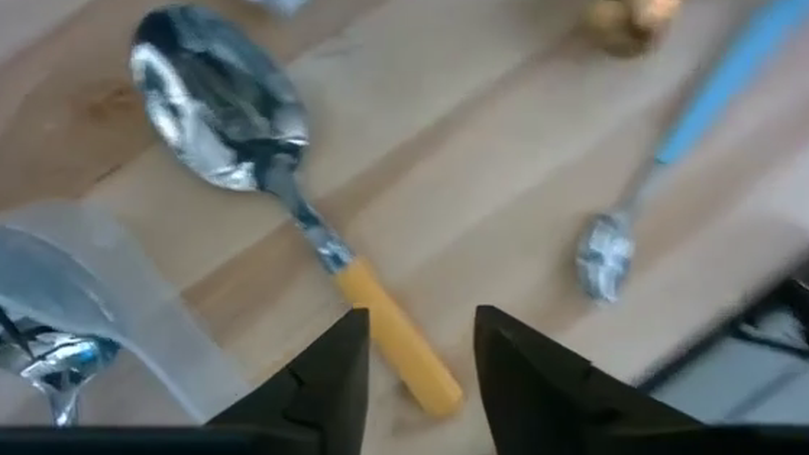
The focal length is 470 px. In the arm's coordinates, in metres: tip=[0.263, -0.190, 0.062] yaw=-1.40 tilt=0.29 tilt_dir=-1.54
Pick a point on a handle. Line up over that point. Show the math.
Handle: pixel (416, 362)
Spot straight below the gripper: (350, 222)
Gap right in the image ≈ 0.026 m
Gap up in the image ≈ -0.063 m
Image right, in the arm's axes = (cos(yaw), sin(yaw)) = (cos(-1.40), sin(-1.40)) = (0.170, -0.985)
Image up, in the arm's axes = (-sin(yaw), cos(yaw)) = (0.985, 0.170)
Move = gap right · image right + gap up · image up = 0.026 · (0.170, -0.985) + (-0.063) · (0.985, 0.170) = (-0.058, -0.036) m
Goal = tip + move = (0.263, -0.190) + (-0.058, -0.036) = (0.205, -0.226) m
Length of the move = √((-0.058)² + (-0.036)²) = 0.068 m
Lined up before the move (within 0.02 m)? 0.068 ≥ 0.02, so no
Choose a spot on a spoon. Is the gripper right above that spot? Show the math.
Spoon: pixel (223, 106)
Spot straight below the gripper: (350, 222)
Gap right in the image ≈ -0.040 m
Gap up in the image ≈ 0.044 m
Image right, in the arm's axes = (cos(yaw), sin(yaw)) = (cos(-1.40), sin(-1.40)) = (0.170, -0.985)
Image up, in the arm's axes = (-sin(yaw), cos(yaw)) = (0.985, 0.170)
Move = gap right · image right + gap up · image up = -0.040 · (0.170, -0.985) + 0.044 · (0.985, 0.170) = (0.037, 0.047) m
Goal = tip + move = (0.263, -0.190) + (0.037, 0.047) = (0.300, -0.143) m
Length of the move = √(0.037² + 0.047²) = 0.060 m
Lined up (within 0.02 m)? 0.060 ≥ 0.02, so no
